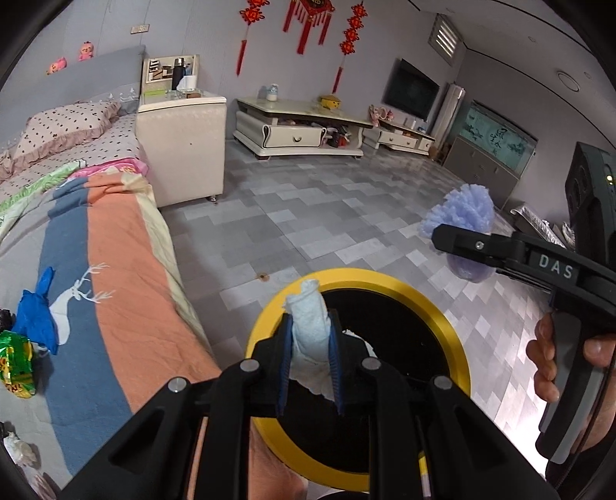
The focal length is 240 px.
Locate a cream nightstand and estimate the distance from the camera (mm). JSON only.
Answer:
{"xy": [181, 146], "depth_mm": 925}

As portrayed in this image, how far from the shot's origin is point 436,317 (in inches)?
11.46

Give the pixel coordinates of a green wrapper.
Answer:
(15, 362)

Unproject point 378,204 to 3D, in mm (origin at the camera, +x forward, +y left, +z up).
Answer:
(1731, -544, 448)

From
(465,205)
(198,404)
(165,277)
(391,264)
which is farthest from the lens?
(391,264)

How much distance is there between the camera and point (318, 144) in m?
2.018

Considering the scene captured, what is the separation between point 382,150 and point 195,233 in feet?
10.106

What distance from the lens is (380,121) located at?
3010 mm

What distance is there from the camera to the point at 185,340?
0.759ft

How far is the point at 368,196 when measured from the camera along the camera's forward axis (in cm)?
178.3

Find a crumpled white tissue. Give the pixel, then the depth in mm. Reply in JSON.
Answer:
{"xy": [308, 323], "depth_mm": 105}

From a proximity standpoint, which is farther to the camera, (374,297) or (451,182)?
(451,182)

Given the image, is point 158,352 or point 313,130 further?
point 313,130

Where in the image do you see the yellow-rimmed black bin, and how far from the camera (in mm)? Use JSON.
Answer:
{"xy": [443, 327], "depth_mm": 280}

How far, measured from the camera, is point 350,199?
1.665 meters

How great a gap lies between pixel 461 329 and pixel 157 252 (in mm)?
1309

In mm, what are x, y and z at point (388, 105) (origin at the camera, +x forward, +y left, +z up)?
(2958, -1256, 2452)

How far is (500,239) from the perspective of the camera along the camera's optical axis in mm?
103

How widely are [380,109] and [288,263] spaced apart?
10.453ft

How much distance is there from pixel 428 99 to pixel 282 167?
368.5cm

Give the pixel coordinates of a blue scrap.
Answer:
(37, 312)

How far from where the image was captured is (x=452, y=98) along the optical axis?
322.8cm

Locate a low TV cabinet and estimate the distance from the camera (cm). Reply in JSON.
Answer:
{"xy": [300, 131], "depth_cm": 181.0}
